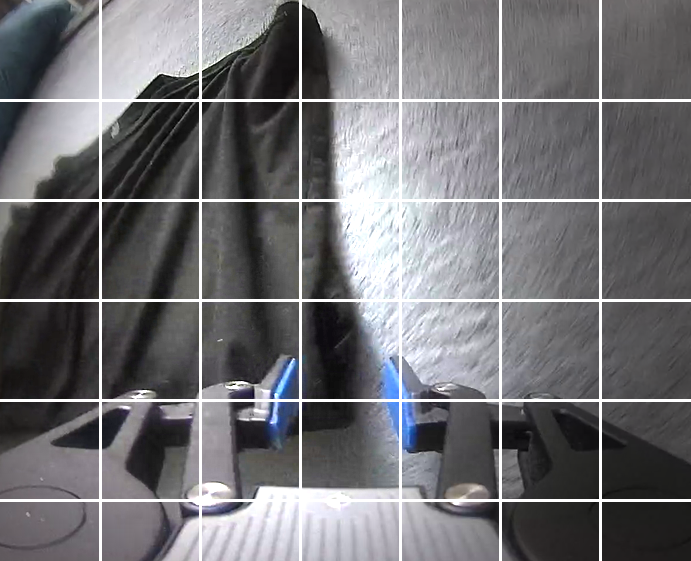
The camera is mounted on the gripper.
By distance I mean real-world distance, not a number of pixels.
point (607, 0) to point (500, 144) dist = 0.127 metres
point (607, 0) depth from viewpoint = 0.180 metres
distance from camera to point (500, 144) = 0.191 metres
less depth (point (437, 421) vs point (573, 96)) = point (437, 421)
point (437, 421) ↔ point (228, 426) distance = 0.044 metres
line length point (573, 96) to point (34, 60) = 0.906 metres
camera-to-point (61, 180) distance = 0.381 metres
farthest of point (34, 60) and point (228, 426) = point (34, 60)
